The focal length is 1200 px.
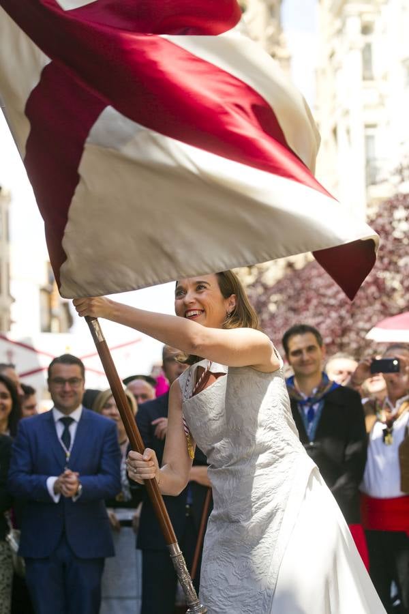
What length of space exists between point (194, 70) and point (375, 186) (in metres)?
39.3

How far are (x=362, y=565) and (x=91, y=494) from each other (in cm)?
407

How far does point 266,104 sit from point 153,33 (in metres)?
0.60

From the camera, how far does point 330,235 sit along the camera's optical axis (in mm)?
4617

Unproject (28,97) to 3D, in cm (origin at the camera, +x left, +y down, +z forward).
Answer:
(77, -92, 527)

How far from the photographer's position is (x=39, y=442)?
9.12 meters

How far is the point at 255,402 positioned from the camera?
198 inches

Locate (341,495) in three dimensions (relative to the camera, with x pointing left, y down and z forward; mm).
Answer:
(-1025, 1414, 8992)

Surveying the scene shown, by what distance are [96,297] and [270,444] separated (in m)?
0.96

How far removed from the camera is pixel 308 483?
505cm

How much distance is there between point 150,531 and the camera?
8.76 m

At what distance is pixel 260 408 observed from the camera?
198 inches

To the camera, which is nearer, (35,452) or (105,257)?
(105,257)

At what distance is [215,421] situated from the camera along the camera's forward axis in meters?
5.10

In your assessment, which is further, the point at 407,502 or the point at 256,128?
the point at 407,502

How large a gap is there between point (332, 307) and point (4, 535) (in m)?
25.5

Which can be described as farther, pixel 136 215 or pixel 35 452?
pixel 35 452

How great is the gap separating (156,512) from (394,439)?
478 cm

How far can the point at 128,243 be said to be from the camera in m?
4.95

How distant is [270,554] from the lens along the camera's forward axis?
4.94 meters

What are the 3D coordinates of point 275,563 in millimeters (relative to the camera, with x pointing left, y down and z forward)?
(-292, 1050, 4918)
